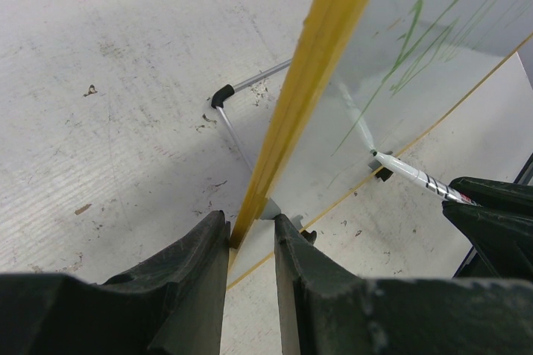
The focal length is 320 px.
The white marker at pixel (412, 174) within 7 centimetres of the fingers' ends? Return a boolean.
False
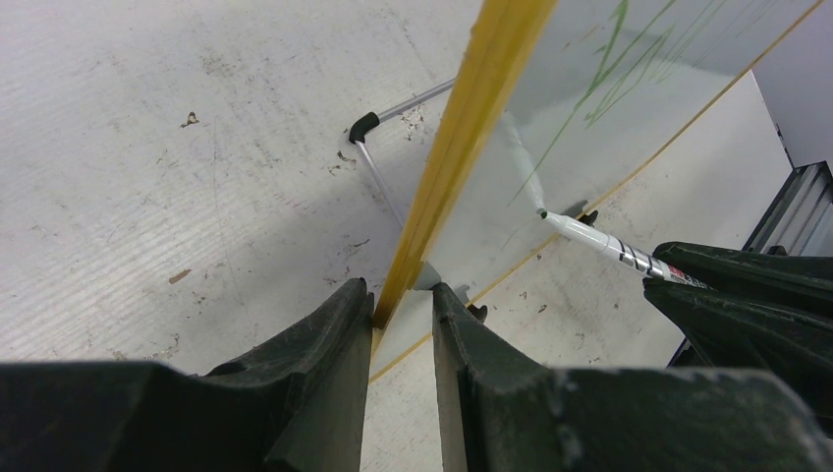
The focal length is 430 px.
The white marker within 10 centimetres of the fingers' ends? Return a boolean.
True
